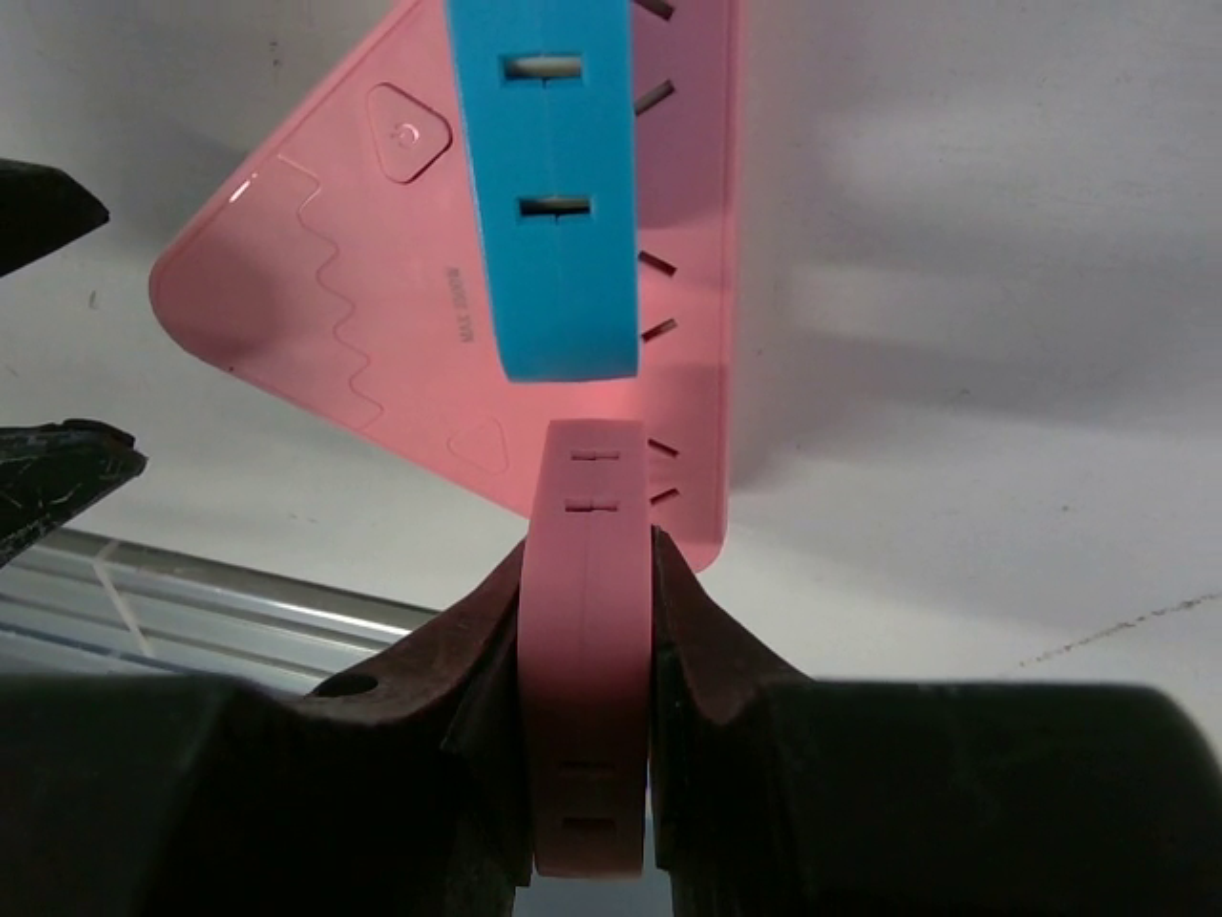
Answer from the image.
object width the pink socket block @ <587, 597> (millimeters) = 15
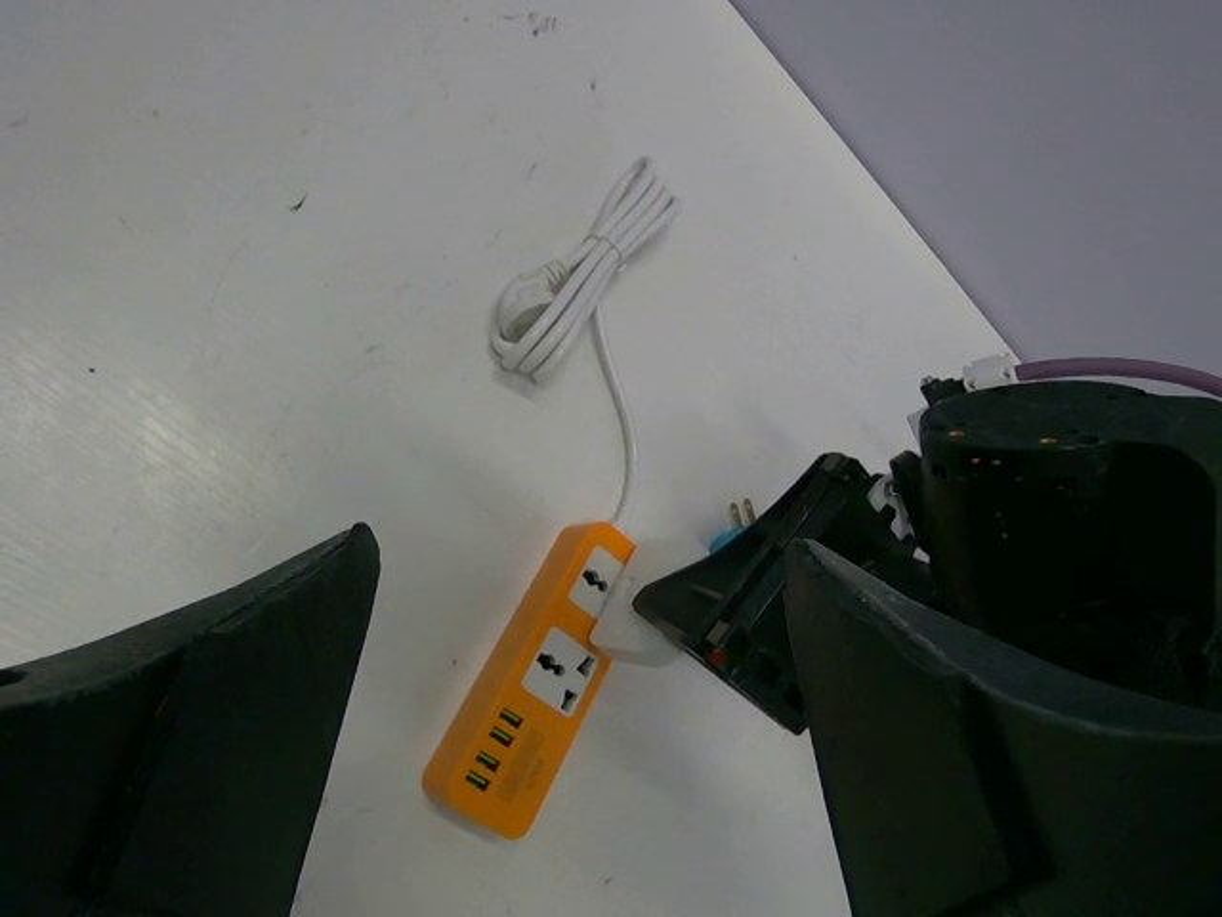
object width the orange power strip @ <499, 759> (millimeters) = 55
